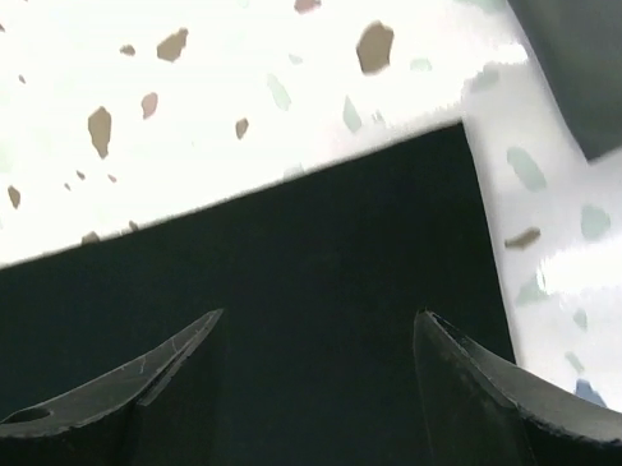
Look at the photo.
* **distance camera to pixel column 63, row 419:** 6.8cm
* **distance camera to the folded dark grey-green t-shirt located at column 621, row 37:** 15.3cm
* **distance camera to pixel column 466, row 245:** 20.6cm
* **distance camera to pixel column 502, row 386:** 8.5cm
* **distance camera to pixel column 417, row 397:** 22.9cm
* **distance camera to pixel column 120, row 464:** 6.9cm
